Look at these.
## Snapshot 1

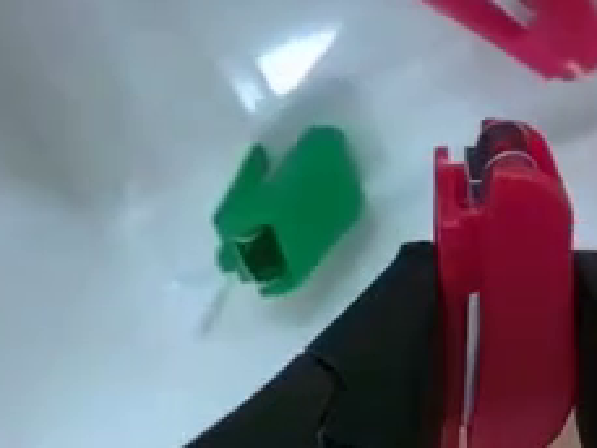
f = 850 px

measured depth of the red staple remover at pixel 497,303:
9.1 cm
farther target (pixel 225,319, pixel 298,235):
pixel 225,319
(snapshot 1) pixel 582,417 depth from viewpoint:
9.6 cm
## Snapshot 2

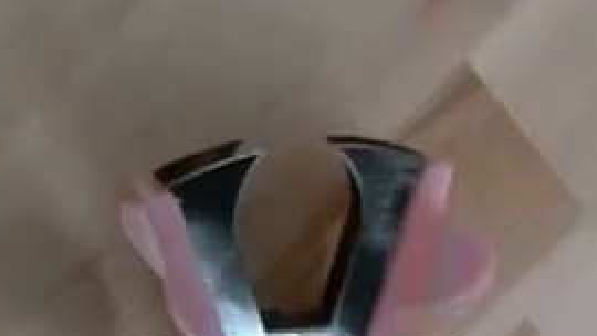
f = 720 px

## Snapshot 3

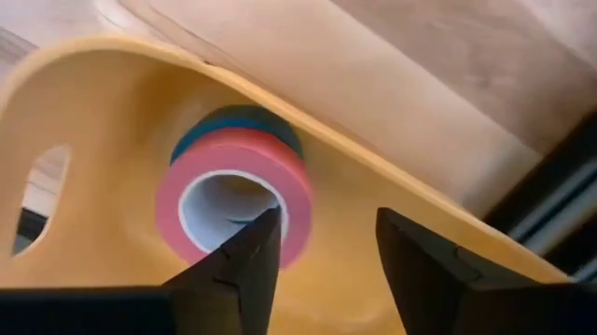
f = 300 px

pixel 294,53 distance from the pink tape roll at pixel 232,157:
7.0 cm
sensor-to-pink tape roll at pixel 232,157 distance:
11.0 cm
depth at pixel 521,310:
4.5 cm
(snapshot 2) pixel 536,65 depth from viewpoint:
13.3 cm
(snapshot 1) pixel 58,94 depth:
20.5 cm
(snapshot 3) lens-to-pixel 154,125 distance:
15.8 cm
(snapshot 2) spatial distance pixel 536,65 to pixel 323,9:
4.1 cm
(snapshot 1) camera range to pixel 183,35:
19.2 cm
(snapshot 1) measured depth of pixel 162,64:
19.7 cm
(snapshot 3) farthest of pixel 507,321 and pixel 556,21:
pixel 556,21
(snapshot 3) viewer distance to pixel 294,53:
15.0 cm
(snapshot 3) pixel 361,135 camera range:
16.6 cm
